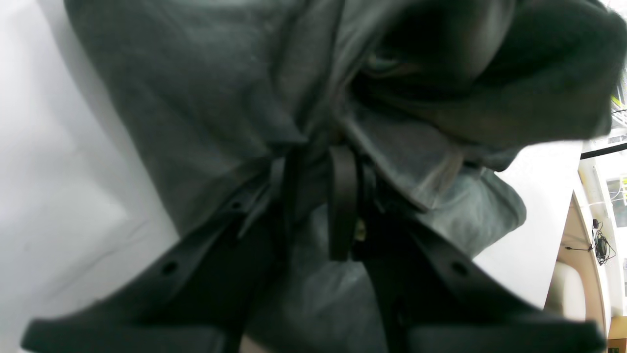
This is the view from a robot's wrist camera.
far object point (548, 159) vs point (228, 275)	Point (548, 159)
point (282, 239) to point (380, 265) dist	1.3 inches
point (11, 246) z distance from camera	3.2 inches
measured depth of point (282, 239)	3.7 inches
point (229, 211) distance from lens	3.2 inches
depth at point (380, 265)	3.4 inches
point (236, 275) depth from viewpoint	3.0 inches
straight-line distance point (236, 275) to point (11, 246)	2.8 inches
